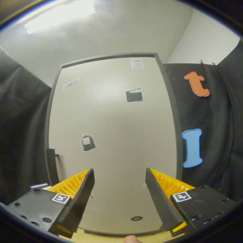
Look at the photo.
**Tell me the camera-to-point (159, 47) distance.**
141.5 centimeters

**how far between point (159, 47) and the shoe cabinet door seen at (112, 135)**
203.1 centimeters

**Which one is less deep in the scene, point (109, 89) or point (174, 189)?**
point (174, 189)

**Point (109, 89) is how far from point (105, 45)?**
157.3 centimeters

